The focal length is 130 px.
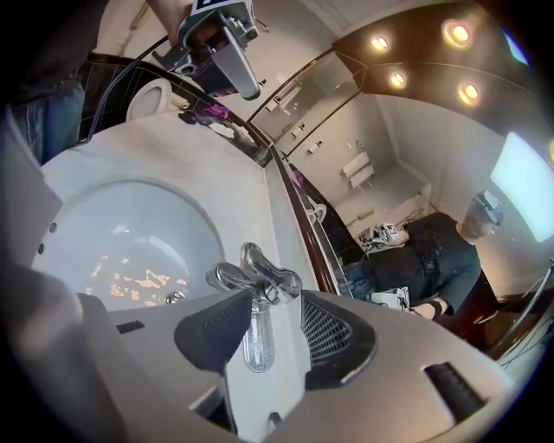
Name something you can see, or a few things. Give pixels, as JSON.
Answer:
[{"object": "faucet", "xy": [257, 276]}]

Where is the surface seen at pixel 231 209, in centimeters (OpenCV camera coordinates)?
(-13.5, -3.9, 36.1)

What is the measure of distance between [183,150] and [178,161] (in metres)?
0.07

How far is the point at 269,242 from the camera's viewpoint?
39.4cm

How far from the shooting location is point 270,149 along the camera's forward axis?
2.769 feet

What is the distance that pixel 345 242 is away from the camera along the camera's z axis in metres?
1.65

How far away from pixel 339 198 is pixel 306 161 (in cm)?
76.1

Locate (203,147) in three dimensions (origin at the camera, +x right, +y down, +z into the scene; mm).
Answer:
(-301, -305, 441)

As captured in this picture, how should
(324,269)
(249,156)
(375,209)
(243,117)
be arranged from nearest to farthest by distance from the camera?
(324,269) < (249,156) < (243,117) < (375,209)

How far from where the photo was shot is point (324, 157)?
4.384ft

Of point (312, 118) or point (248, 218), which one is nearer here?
point (248, 218)

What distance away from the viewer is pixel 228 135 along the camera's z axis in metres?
0.69

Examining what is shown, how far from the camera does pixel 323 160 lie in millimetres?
1358

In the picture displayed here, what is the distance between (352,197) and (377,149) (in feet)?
2.42

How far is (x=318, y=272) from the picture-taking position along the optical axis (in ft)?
0.85

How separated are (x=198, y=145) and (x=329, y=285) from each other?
0.62 meters

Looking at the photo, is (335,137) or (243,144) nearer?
(243,144)

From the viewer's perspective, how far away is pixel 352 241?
1.65 m
